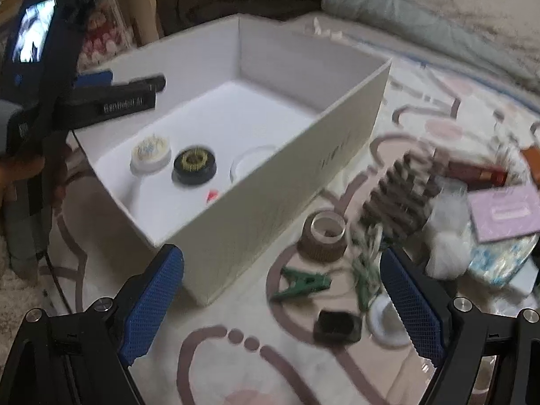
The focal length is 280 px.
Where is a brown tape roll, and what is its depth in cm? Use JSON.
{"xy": [325, 235], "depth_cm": 23.2}
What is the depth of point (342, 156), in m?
0.293
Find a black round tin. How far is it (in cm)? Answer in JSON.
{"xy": [194, 164], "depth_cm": 29.7}
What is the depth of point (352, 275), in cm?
22.5
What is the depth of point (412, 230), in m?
0.221
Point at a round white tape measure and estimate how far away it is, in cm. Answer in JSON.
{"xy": [151, 152], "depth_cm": 31.2}
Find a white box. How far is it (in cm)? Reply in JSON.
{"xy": [303, 179], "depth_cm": 23.5}
